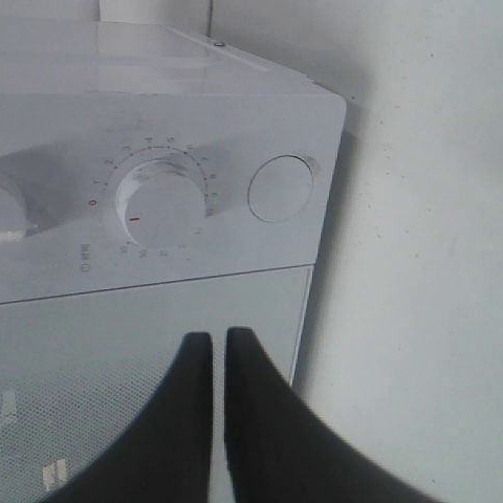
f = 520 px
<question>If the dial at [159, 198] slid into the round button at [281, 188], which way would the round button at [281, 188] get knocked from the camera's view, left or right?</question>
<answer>right</answer>
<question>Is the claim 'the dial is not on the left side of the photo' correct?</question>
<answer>no</answer>
